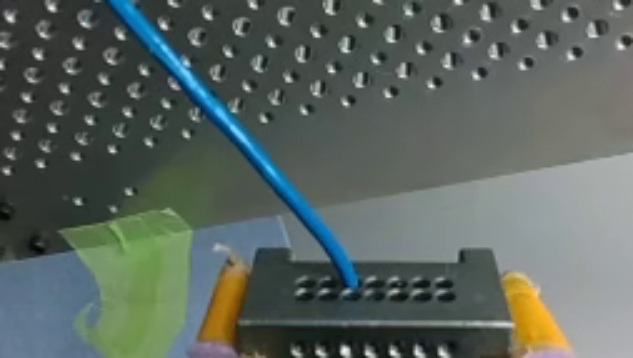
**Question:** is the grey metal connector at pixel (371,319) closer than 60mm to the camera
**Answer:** no

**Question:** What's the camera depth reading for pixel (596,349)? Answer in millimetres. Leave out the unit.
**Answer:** 623

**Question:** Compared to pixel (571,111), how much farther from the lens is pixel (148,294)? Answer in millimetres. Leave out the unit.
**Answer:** 95

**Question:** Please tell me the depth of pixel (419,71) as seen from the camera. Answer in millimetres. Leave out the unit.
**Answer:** 326

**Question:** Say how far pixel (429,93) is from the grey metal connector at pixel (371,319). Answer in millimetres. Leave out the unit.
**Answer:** 237

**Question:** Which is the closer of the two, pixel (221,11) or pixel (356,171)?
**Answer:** pixel (221,11)

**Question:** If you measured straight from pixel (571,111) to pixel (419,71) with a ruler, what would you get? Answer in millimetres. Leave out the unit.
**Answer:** 74

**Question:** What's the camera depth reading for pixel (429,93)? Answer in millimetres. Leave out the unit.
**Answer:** 335

